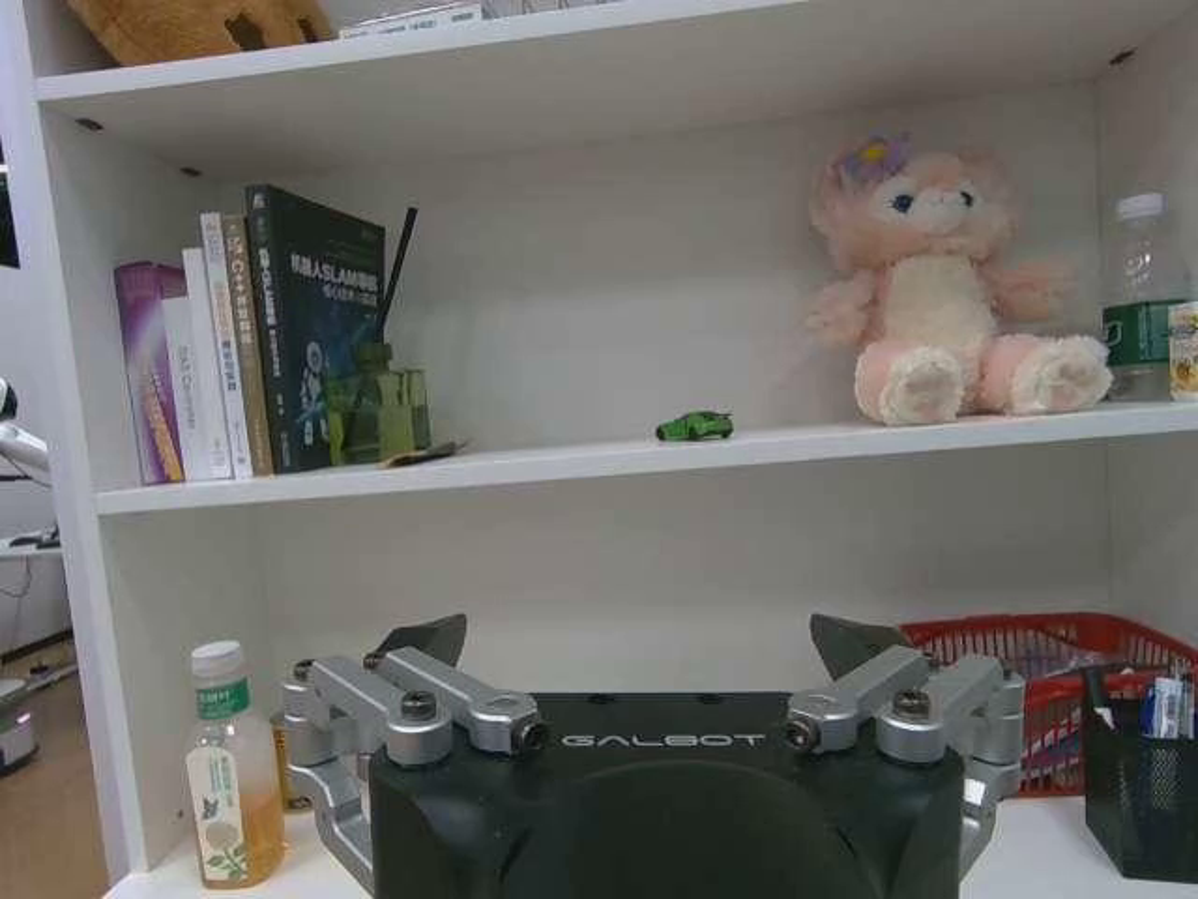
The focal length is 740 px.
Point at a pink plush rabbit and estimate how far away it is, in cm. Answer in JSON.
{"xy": [918, 229], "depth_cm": 66.2}
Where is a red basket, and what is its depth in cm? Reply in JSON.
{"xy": [1037, 645], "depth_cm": 79.1}
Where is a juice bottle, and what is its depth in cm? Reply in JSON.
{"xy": [231, 757], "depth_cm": 61.6}
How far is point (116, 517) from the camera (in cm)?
65.7
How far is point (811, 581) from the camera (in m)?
0.821
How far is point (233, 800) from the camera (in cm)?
61.7
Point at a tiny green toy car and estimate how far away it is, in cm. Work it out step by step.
Pixel: (697, 426)
Edge pixels: (655, 431), (730, 421)
Size in the image = sqrt((730 - 655)^2 + (431 - 421)^2) = 76 px
Real size: about 7.0 cm
Depth = focal length * real size / size in the image = 740 * 7.0 / 76 = 68.2 cm
